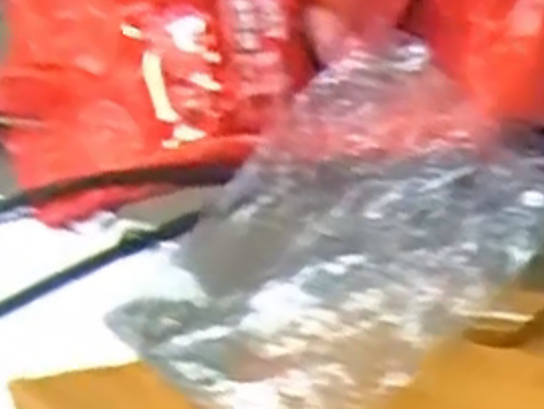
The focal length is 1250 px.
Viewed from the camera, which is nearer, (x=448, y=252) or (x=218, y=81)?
(x=448, y=252)

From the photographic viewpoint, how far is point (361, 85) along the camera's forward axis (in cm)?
45.3

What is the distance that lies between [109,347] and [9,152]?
0.149 m

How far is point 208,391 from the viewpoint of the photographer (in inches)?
16.63

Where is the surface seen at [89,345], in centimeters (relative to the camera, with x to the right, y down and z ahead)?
(-6.6, 5.1, 45.3)

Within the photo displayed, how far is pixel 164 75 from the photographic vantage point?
583mm

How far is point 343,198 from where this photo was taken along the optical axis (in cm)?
45.0

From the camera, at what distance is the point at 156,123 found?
57.7 cm

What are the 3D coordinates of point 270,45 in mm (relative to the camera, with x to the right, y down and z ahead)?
(0, -72, 563)

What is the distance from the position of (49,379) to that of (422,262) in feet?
0.445

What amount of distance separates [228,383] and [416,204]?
9.4 centimetres

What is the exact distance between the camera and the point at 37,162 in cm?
55.6

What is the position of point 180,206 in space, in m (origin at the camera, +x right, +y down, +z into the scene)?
(-0.039, 0.001, 0.531)

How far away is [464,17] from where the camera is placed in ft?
1.801

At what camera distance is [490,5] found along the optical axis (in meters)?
0.532

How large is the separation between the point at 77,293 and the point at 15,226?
0.071 m

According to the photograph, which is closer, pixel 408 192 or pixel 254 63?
pixel 408 192

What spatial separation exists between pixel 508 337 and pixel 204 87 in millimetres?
195

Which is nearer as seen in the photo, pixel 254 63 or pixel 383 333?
pixel 383 333

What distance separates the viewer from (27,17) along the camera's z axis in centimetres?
63.6

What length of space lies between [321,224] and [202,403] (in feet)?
0.252
